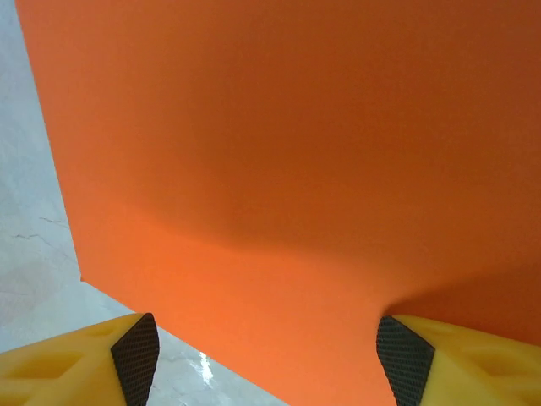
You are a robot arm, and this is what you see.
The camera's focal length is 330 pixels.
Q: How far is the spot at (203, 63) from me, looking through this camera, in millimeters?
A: ~82mm
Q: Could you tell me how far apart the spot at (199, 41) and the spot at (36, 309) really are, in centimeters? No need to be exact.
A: ~23cm
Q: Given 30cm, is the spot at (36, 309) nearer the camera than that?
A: yes
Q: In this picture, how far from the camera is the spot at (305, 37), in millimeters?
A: ~68mm
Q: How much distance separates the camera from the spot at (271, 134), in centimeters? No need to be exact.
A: ~8cm
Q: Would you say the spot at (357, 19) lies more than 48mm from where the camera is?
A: yes
